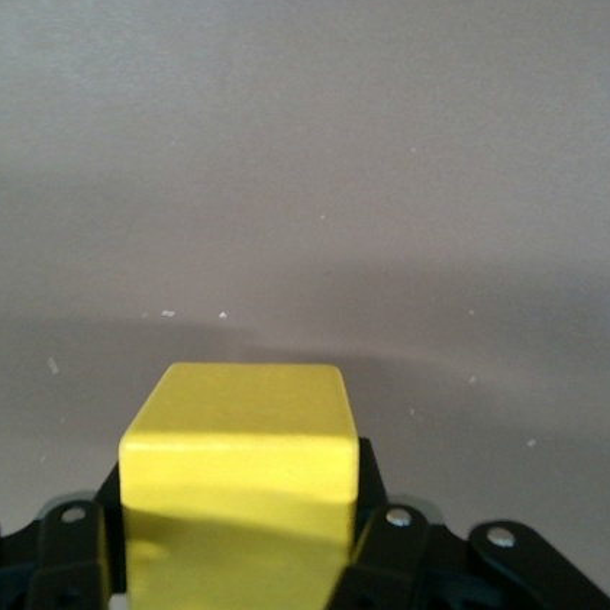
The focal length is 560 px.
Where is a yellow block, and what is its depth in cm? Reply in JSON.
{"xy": [238, 457], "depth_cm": 12.2}
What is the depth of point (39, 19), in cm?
20.0
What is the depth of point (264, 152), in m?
0.204
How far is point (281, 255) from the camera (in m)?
0.210
